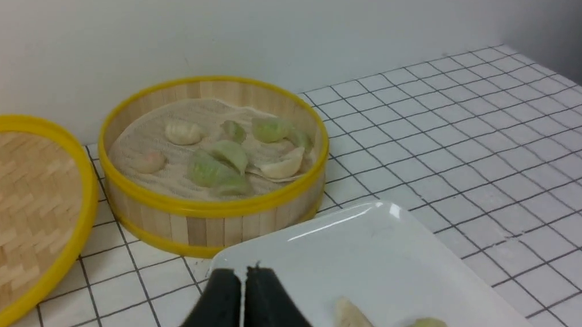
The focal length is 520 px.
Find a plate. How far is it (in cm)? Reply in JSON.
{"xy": [364, 255], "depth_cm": 52.3}
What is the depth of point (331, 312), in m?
0.469
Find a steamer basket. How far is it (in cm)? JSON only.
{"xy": [188, 227], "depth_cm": 50.1}
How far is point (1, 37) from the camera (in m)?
0.558
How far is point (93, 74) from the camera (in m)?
0.633
